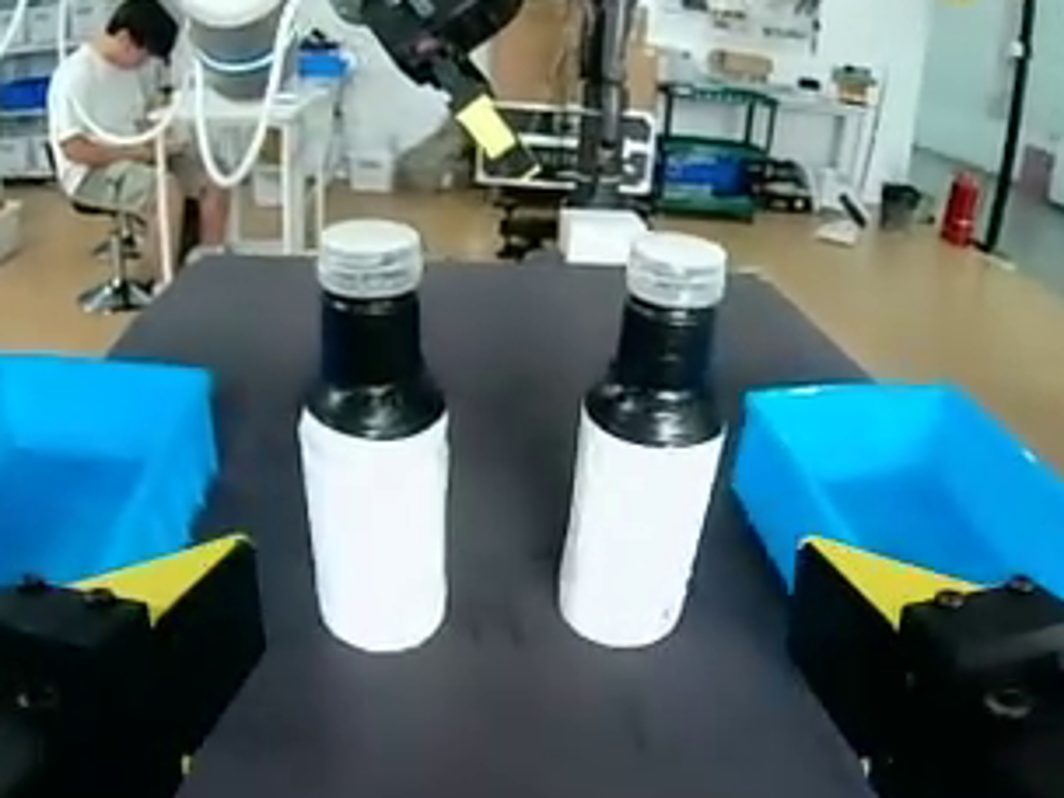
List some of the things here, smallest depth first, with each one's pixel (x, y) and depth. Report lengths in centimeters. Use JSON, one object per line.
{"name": "black and white bottle", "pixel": [376, 418], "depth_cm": 27.3}
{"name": "black and white bottle", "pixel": [652, 428], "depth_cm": 29.2}
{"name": "black stool", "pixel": [120, 292], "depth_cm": 243.5}
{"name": "white plastic bin", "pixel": [365, 169], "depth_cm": 418.5}

